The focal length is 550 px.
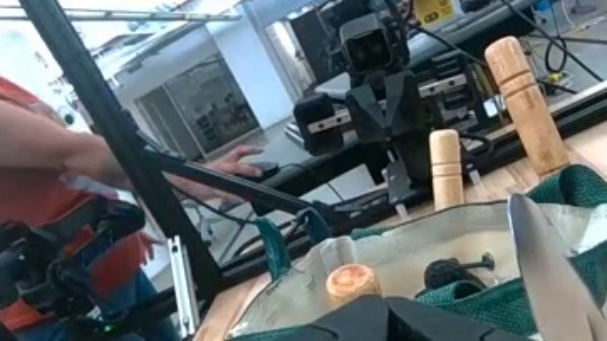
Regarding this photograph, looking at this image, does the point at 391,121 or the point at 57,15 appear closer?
the point at 391,121

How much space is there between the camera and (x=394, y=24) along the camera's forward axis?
0.563 metres

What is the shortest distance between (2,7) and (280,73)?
229.3 cm

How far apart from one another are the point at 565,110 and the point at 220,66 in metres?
4.743

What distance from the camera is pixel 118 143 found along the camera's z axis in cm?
77.7

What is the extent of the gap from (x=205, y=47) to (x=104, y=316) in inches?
180.32

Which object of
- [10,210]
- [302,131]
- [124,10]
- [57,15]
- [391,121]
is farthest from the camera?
[124,10]

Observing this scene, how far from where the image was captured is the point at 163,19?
5.171 m

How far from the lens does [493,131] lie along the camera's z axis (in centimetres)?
82.1

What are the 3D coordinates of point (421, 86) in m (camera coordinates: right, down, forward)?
(0.122, -0.085, 0.562)

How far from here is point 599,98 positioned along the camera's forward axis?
741 mm

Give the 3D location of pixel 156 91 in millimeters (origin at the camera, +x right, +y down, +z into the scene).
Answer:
(-1361, -723, 5253)

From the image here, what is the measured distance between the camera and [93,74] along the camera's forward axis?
0.766 metres

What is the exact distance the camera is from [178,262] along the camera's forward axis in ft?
2.589

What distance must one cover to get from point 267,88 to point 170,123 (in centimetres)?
98.1

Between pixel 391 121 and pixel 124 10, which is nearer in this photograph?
pixel 391 121

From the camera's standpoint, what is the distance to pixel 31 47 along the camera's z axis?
161.64 inches

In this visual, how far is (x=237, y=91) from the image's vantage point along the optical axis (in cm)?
531.9

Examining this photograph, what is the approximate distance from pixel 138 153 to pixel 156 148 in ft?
0.090

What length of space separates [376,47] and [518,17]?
0.659 m

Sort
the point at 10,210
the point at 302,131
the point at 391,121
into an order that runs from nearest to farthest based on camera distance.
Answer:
the point at 391,121, the point at 302,131, the point at 10,210

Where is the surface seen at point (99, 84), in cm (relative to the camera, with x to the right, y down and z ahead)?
(-27.6, -11.4, 76.8)

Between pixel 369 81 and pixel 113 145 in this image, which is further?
pixel 113 145
